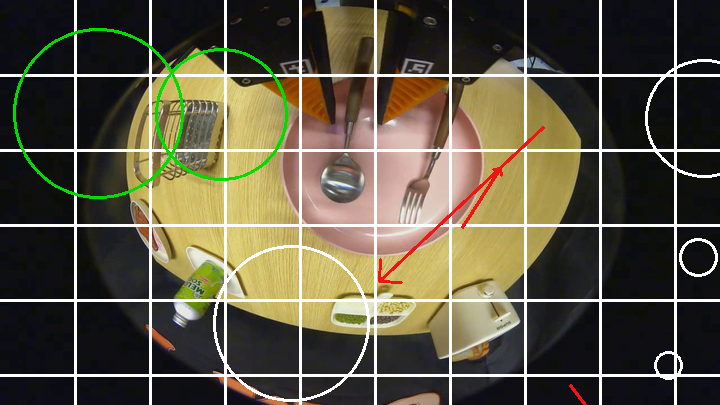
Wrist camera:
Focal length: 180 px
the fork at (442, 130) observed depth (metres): 0.141
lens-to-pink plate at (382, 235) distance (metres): 0.210
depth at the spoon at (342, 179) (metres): 0.171
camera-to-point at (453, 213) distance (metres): 0.185
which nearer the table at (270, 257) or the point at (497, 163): point at (497, 163)
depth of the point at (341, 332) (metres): 0.376
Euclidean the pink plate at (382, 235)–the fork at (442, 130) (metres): 0.146
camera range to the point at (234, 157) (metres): 0.184
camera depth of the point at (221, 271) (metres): 0.255
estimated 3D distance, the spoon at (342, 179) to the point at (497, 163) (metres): 0.199
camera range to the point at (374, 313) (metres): 0.285
